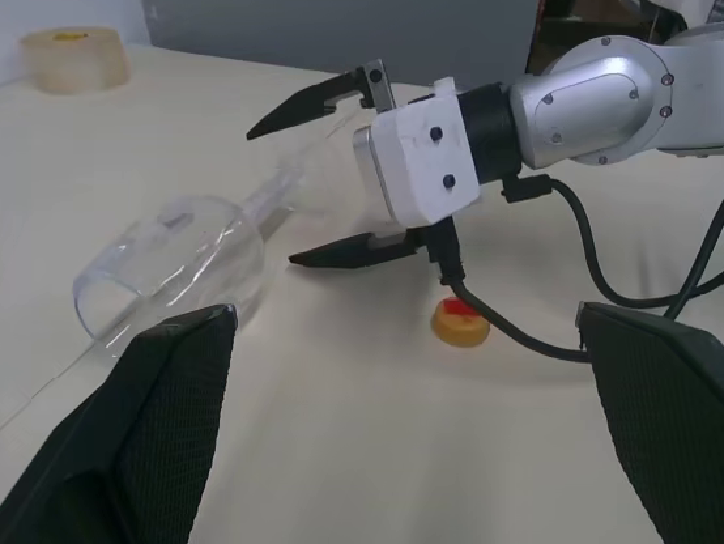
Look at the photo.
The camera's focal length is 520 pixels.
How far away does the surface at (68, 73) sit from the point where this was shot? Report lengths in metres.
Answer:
0.57 metres
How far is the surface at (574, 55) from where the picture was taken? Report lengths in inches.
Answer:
9 inches
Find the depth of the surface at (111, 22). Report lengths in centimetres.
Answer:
71 centimetres
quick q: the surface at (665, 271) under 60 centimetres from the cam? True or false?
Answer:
true
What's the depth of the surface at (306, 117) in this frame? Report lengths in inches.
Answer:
10 inches
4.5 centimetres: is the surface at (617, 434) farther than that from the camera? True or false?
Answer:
true
